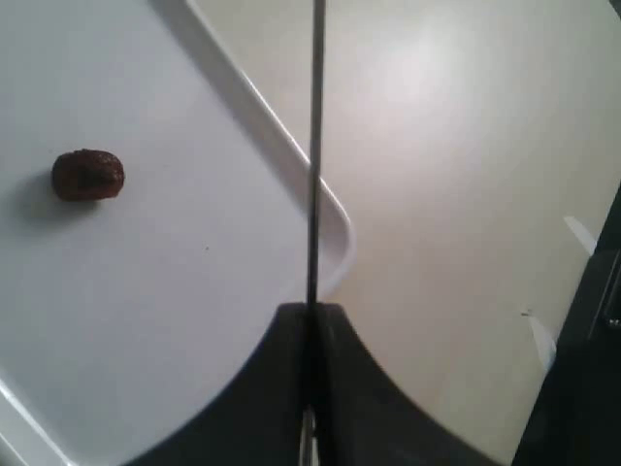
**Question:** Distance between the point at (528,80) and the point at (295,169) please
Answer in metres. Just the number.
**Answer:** 0.310

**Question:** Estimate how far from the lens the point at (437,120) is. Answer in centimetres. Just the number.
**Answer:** 37.6

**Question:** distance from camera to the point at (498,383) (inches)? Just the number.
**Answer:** 12.8

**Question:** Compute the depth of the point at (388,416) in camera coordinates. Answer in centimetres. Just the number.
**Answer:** 7.1

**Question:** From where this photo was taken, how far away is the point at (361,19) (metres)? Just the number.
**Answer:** 0.363

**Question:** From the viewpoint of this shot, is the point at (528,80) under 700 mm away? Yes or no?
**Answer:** yes

